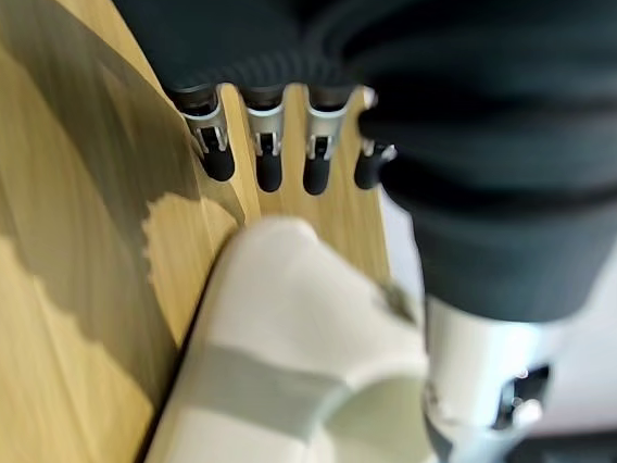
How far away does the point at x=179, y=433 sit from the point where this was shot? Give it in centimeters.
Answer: 12.2cm
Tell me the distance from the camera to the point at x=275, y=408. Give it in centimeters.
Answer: 13.7cm
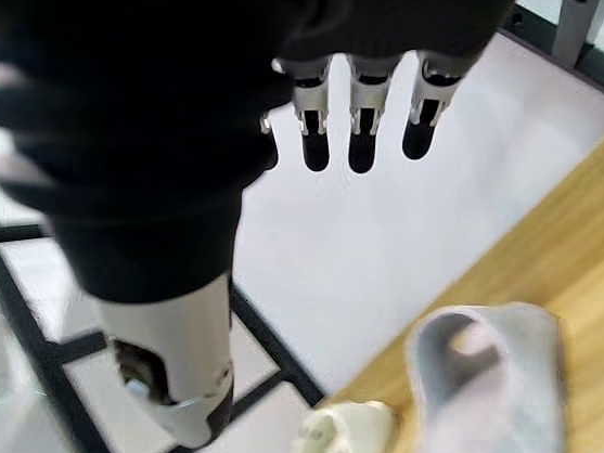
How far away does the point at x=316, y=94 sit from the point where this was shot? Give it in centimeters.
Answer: 13.6cm
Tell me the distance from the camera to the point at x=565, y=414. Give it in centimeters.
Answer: 19.1cm
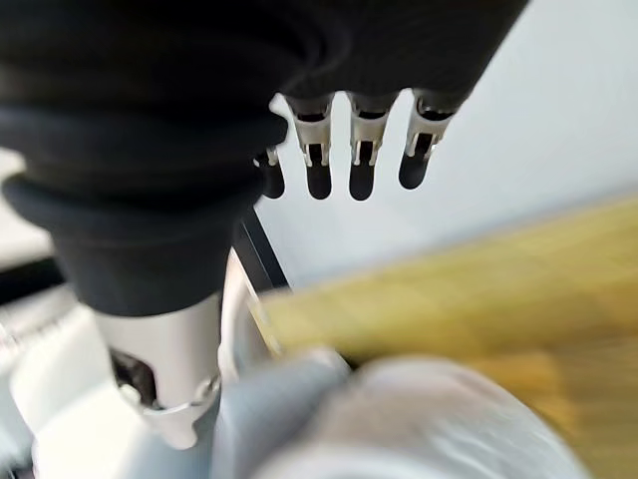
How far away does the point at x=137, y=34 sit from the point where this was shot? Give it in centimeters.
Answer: 4.0cm
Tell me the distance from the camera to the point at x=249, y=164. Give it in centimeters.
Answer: 6.1cm
